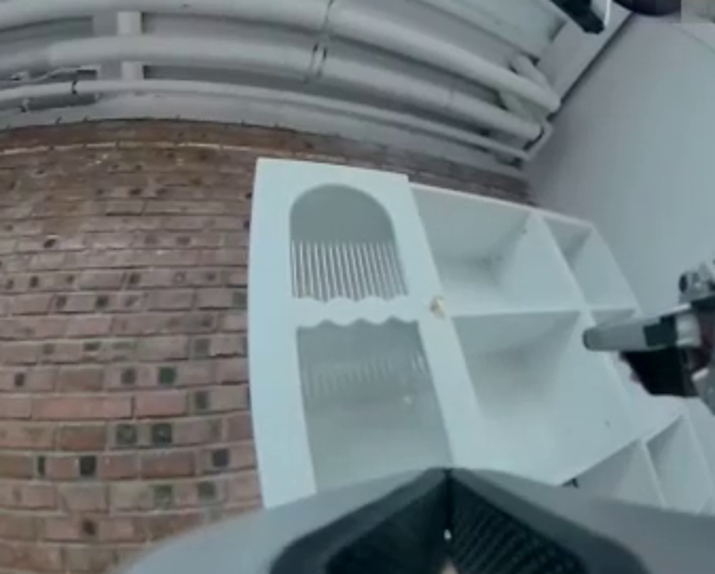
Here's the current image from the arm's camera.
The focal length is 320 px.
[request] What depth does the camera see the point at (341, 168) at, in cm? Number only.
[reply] 61.5
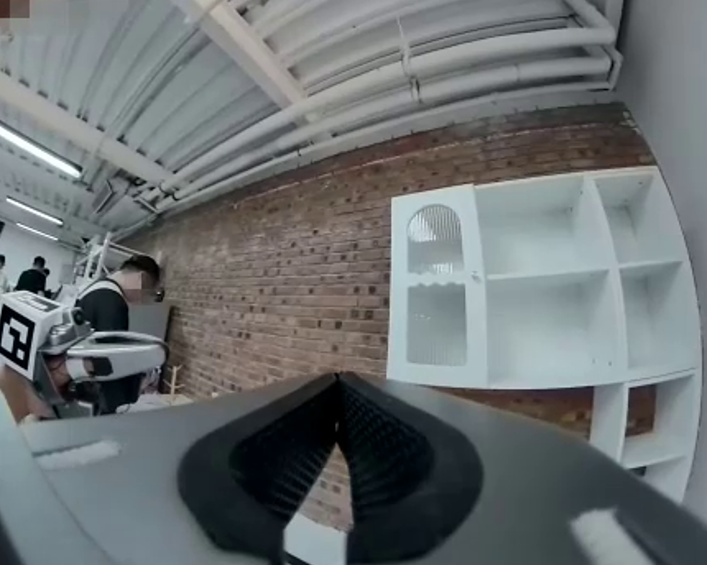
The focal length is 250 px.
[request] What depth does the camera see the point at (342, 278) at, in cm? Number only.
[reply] 128.2
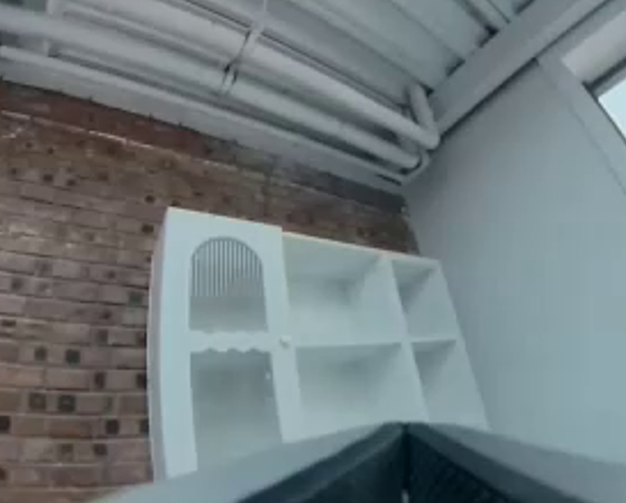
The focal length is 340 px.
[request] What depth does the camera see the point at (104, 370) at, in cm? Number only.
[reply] 85.2
